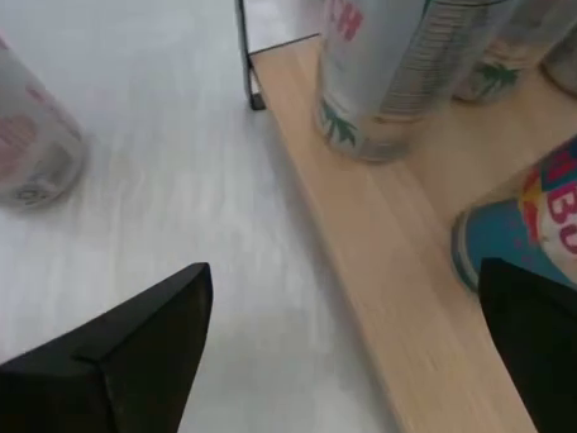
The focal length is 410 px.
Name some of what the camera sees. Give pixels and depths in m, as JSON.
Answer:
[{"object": "shelf", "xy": [411, 262], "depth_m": 0.188}]

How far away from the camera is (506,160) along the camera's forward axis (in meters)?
0.200

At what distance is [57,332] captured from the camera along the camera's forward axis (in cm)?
21.8

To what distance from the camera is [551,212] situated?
0.377 feet

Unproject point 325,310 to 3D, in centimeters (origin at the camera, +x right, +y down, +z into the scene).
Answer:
(2.1, 5.1, 22.5)

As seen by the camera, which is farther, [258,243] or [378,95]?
[258,243]

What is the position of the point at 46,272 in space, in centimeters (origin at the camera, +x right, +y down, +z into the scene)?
(-13.0, 3.0, 22.6)

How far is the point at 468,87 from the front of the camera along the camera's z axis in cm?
19.2

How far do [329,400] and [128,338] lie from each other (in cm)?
17.2

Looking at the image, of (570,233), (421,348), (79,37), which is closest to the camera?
(570,233)

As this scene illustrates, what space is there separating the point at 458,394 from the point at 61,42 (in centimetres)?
30.1

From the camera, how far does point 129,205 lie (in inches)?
9.35

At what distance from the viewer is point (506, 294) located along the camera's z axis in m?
0.094

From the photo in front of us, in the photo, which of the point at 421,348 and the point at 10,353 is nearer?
the point at 421,348

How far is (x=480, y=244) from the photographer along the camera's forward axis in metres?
0.155

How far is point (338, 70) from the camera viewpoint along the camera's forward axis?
0.476ft

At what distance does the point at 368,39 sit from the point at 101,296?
187mm

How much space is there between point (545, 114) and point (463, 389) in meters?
0.144
